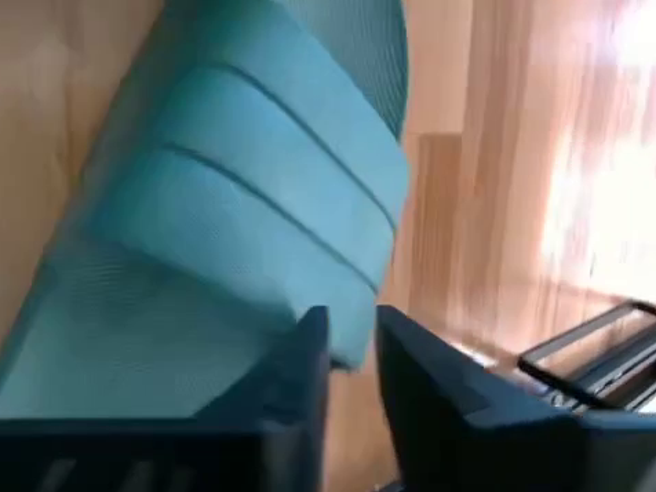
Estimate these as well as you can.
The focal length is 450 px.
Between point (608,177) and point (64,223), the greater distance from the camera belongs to point (608,177).
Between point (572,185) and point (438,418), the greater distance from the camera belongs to point (572,185).
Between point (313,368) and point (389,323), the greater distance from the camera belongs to point (389,323).
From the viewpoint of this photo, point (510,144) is 25.9 cm away.
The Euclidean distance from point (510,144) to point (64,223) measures 23.0 cm.
